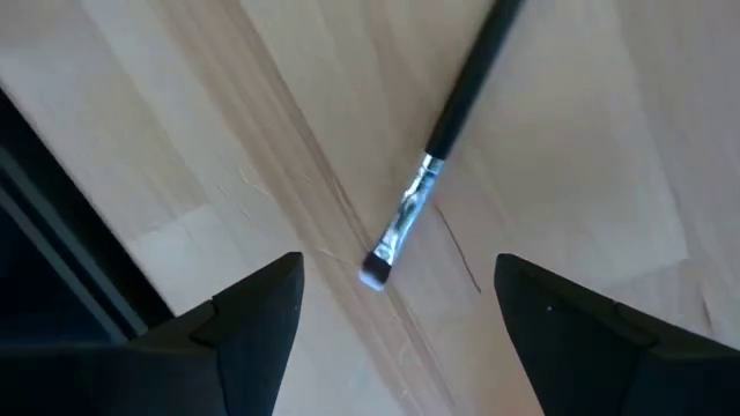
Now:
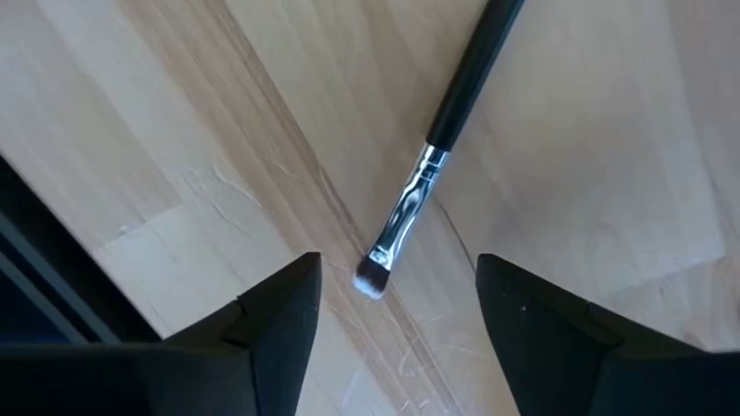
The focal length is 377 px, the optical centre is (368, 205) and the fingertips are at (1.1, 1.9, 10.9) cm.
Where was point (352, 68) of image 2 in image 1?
[359, 84]
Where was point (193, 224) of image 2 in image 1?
[219, 221]
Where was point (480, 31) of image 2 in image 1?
[476, 51]
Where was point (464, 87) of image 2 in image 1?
[460, 101]
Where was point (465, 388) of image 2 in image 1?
[459, 379]
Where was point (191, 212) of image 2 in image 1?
[217, 210]
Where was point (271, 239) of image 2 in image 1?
[288, 237]
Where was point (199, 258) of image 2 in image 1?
[222, 252]
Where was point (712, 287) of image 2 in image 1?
[679, 287]
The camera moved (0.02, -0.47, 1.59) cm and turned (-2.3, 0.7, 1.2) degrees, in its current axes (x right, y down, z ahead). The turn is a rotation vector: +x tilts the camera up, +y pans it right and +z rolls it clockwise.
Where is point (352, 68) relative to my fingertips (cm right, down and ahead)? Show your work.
Match in image 1: (359, 84)
Lens distortion: small
Corrected for the turn = (359, 84) rotated by (2.3, -0.7, -1.2) degrees = (352, 67)
Disparity in y = 67 - 68 = -1 px, too small to triangulate
Depth: about 10.0 cm
Right of the camera = (x - centre x) * depth / focal length = (352 - 368) * 10.0 / 377 = -0.4 cm
Down from the camera = (y - centre y) * depth / focal length = (68 - 205) * 10.0 / 377 = -3.6 cm
From the fingertips = (right, down, depth) - fingertips = (-0.4, -3.6, 10.0) - (1.1, 1.9, 10.9) = (-1.5, -5.5, -0.9) cm
Would closing now pinch that exact spot? no
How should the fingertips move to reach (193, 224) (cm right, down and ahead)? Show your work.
Match in image 1: (219, 221)
Lens distortion: small
Corrected for the turn = (219, 221) rotated by (2.3, -0.7, -1.2) degrees = (214, 209)
Disparity in x = 214 - 193 = 21 px
Pixels from centre = 214 - 368 = -154 px
Depth = (focal length * move right - pixels from centre * move ahead) / disparity = (377 * 0.02 - (-154) * 1.59) / 21 = (7.54 - (-244.86)) / 21 = 252.4 / 21 = 12.0 cm
Right of the camera = (x - centre x) * depth / focal length = (193 - 368) * 12.0 / 377 = -5.6 cm
Down from the camera = (y - centre y) * depth / focal length = (224 - 205) * 12.0 / 377 = 0.6 cm
From the fingertips = (right, down, depth) - fingertips = (-5.6, 0.6, 12.0) - (1.1, 1.9, 10.9) = (-6.7, -1.3, 1.1) cm
Would closing now pinch that exact spot? no
